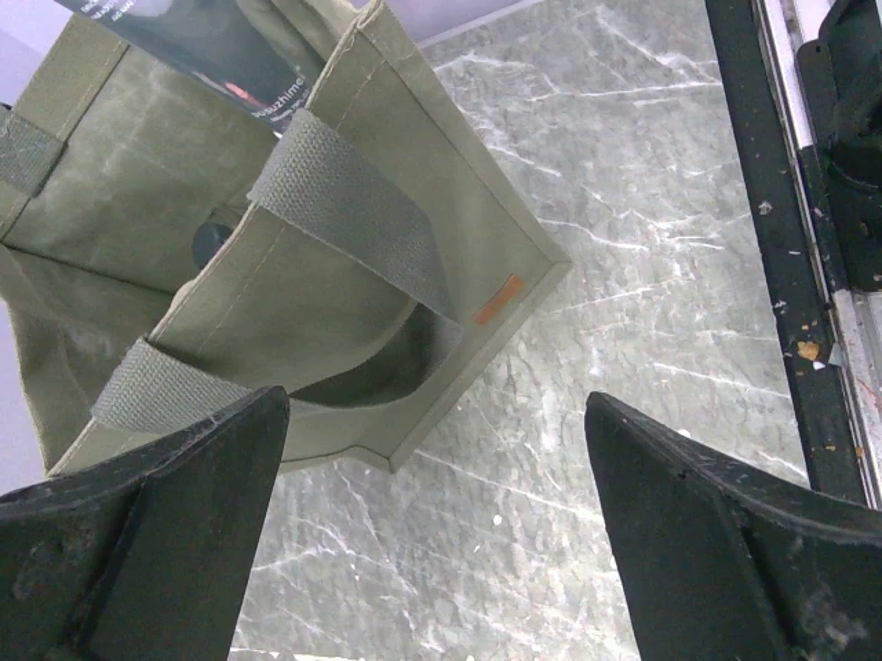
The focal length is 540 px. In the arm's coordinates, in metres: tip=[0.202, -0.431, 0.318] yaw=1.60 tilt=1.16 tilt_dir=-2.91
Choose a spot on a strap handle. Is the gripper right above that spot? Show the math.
Strap handle: pixel (317, 182)
Going straight down, the gripper lands at: (612, 444)
Error right in the image ≈ -0.058 m
Error up in the image ≈ 0.089 m
Image right, in the arm's axes = (cos(yaw), sin(yaw)) = (cos(1.60), sin(1.60)) = (-0.029, 1.000)
Image up, in the arm's axes = (-sin(yaw), cos(yaw)) = (-1.000, -0.029)
Move = error right × image right + error up × image up = -0.058 × (-0.029, 1.000) + 0.089 × (-1.000, -0.029) = (-0.087, -0.061) m
New position = tip + move = (0.202, -0.431) + (-0.087, -0.061) = (0.115, -0.492) m
Length of the move = √((-0.087)² + (-0.061)²) = 0.106 m
Lined up (within 0.02 m)? 0.106 ≥ 0.02, so no
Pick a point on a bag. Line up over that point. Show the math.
Bag: pixel (383, 260)
Going straight down, the gripper lands at: (612, 444)
Error right in the image ≈ -0.061 m
Error up in the image ≈ 0.076 m
Image right, in the arm's axes = (cos(yaw), sin(yaw)) = (cos(1.60), sin(1.60)) = (-0.029, 1.000)
Image up, in the arm's axes = (-sin(yaw), cos(yaw)) = (-1.000, -0.029)
Move = error right × image right + error up × image up = -0.061 × (-0.029, 1.000) + 0.076 × (-1.000, -0.029) = (-0.074, -0.063) m
New position = tip + move = (0.202, -0.431) + (-0.074, -0.063) = (0.128, -0.494) m
Length of the move = √((-0.074)² + (-0.063)²) = 0.097 m
Lined up before moving (within 0.02 m)? 0.097 ≥ 0.02, so no
